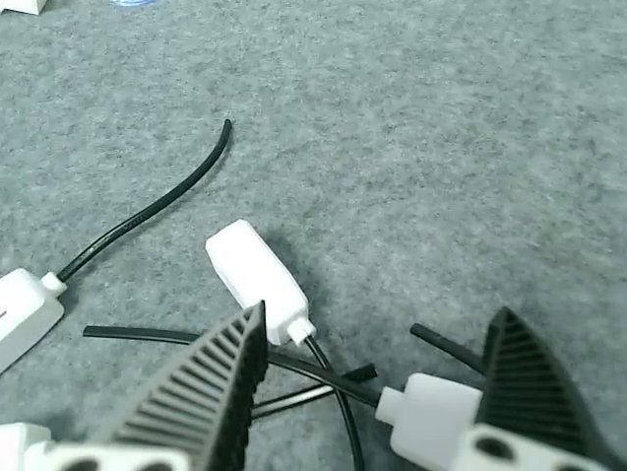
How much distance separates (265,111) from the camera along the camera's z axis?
0.894 feet

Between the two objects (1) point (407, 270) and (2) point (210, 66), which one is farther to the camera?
(2) point (210, 66)

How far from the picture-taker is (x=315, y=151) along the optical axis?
24.9 cm

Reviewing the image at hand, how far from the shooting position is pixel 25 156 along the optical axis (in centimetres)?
28.2

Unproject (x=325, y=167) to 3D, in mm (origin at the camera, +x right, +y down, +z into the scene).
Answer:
(6, -37, 242)

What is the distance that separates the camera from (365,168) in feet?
0.779

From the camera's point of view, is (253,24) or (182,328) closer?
(182,328)

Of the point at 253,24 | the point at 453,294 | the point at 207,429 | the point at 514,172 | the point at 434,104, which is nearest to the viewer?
the point at 207,429

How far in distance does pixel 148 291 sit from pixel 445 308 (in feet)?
0.464

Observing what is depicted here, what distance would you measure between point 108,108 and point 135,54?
5.4 cm

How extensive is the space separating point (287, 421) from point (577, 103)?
0.718 ft

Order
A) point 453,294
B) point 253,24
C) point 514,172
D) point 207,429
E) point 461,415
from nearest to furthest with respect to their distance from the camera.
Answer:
point 207,429, point 461,415, point 453,294, point 514,172, point 253,24

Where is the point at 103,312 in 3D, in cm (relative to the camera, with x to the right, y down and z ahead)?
(-10.2, 3.8, 21.7)

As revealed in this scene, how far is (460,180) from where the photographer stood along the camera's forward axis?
22.5 centimetres

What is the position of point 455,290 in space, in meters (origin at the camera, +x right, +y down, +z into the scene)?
(0.062, 0.024, 0.196)

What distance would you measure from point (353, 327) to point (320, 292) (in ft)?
0.075

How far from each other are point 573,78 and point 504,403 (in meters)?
0.229

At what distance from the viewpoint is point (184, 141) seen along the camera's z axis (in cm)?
27.0

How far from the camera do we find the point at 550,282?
0.629ft

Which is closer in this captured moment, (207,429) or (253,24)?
(207,429)

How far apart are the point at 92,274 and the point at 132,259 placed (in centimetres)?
2.2

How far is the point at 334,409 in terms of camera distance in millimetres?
178

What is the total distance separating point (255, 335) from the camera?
11.0 cm
